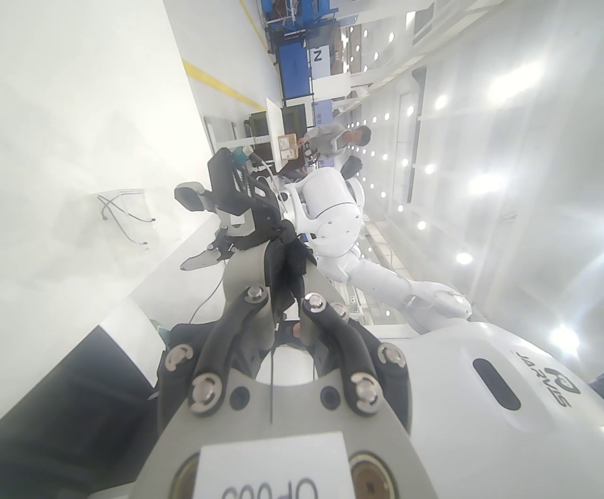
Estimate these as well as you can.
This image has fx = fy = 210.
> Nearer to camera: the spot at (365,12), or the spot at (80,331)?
Closer: the spot at (80,331)
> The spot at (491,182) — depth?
Looks like 3.62 meters.
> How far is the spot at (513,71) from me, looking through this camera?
I'd say 3.17 meters.
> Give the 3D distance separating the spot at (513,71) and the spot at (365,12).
Close to 2.88 meters.
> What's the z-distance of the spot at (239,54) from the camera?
Close to 2.73 meters.
